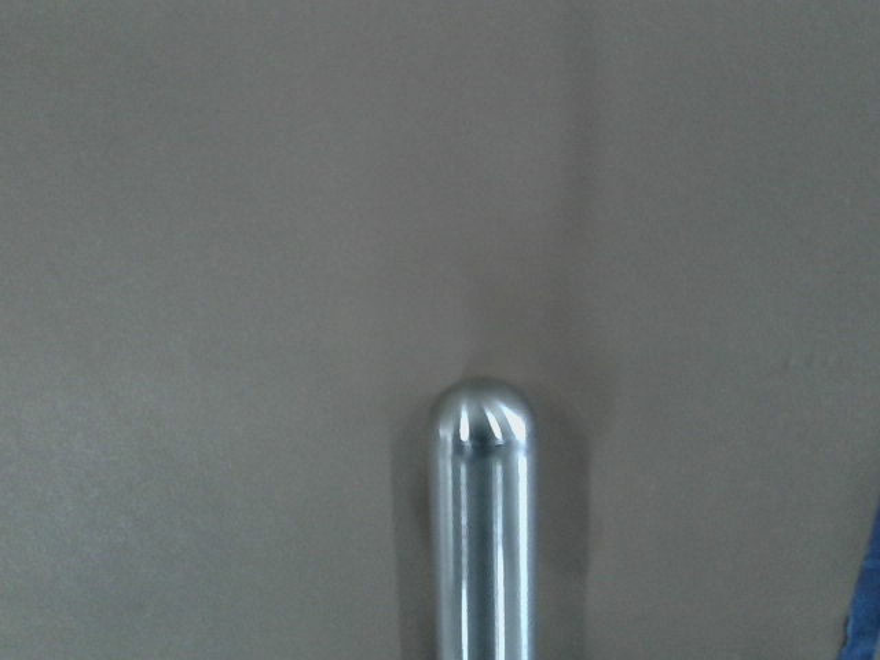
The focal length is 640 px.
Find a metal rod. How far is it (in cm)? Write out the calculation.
Position in the image: (484, 440)
Endpoints: (433, 519), (534, 519)
Span in pixels = 534 − 433 = 101 px
Real span ≈ 2.5 cm
Distance = focal length × real span / span in pixels = 640 × 2.5 / 101 = 15.8 cm
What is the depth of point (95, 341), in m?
0.15
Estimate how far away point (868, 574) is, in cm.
16.3
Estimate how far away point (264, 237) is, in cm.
14.3
